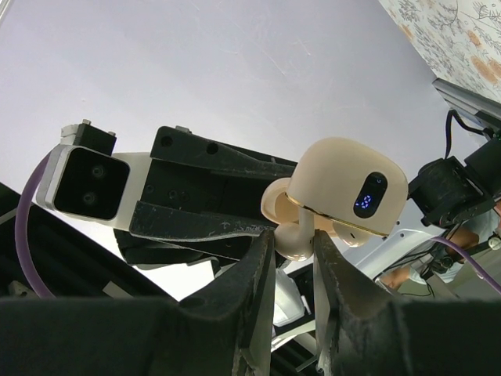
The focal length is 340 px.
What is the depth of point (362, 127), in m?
0.763
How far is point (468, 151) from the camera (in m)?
0.764
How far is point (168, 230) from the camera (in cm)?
20.2
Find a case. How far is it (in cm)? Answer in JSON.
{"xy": [338, 176], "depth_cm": 12.6}
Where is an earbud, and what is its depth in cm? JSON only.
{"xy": [290, 247], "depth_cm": 13.5}
